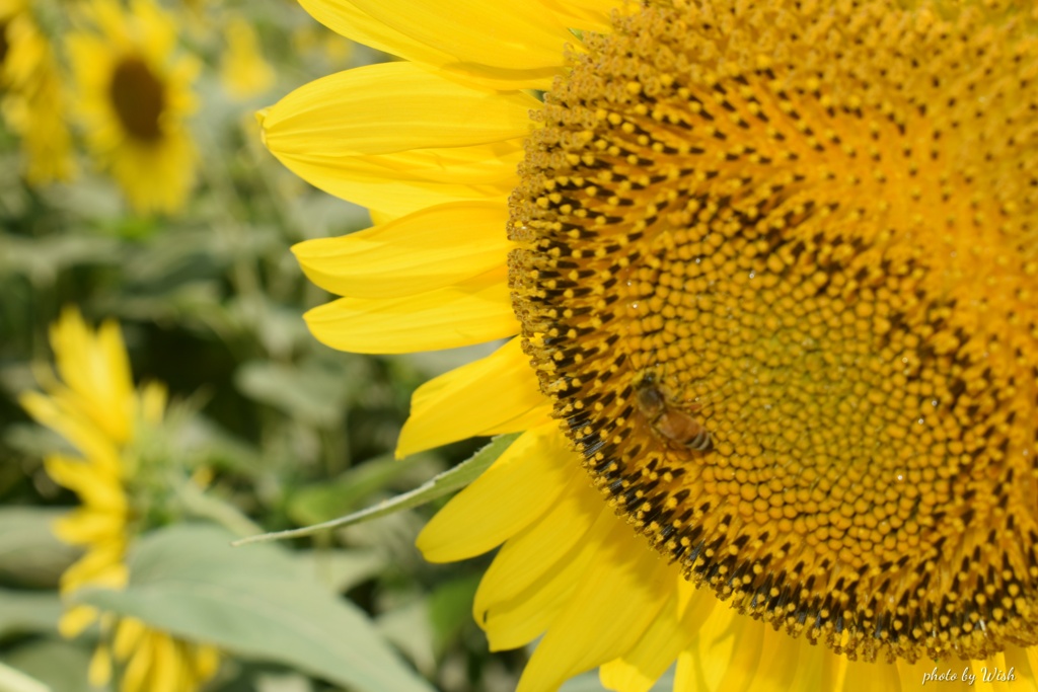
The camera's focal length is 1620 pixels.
A gripper closing on the honeybee near x=669, y=415 needs an opening of about 0.2 inches.
A grasp on the yellow petal near x=393, y=112 requires a jaw opening of about 0.5 inches.
distance from the yellow petal near x=393, y=112 to the green leaf near x=409, y=497 is roughly 2.1 inches
